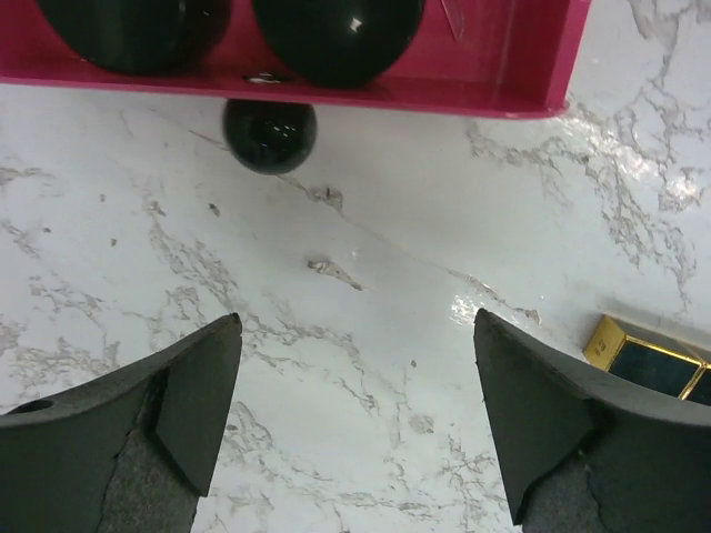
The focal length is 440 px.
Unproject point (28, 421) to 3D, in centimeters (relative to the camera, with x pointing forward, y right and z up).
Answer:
(6.1, -4.7, -2.2)

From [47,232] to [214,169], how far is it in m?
0.103

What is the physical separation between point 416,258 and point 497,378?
0.092 m

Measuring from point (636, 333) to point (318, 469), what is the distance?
184 millimetres

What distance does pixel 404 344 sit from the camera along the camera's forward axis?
0.734ft

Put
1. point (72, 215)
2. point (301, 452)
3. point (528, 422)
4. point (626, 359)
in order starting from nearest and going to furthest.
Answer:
point (528, 422)
point (626, 359)
point (72, 215)
point (301, 452)

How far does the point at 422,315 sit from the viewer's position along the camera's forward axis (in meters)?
0.218

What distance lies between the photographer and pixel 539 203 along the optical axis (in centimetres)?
19.5

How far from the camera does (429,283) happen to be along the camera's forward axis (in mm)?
212

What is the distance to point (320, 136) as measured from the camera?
196 millimetres

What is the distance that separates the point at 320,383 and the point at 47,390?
170 mm

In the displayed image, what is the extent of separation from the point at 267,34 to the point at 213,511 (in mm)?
278

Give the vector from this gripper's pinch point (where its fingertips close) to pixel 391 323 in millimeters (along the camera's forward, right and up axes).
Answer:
(72, 17, -9)

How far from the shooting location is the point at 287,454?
254mm

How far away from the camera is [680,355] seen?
18.6 centimetres

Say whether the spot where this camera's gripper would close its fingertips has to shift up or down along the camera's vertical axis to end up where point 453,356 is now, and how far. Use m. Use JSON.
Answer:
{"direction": "down", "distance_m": 0.027}

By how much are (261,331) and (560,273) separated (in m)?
0.152

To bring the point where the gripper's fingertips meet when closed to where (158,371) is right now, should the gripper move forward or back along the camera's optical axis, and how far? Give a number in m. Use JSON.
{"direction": "back", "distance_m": 0.055}

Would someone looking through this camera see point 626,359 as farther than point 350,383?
No

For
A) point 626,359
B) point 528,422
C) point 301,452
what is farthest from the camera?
point 301,452

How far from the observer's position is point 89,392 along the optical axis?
0.272 feet

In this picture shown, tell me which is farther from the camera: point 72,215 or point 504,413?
point 72,215

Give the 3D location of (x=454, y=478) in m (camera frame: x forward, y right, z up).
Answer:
(0.246, 0.053, -0.119)

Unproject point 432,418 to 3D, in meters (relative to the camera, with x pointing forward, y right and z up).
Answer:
(0.235, 0.038, -0.081)

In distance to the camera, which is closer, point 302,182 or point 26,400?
point 302,182

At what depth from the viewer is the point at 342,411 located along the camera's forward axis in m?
0.241

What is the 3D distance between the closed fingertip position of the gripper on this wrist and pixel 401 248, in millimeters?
69
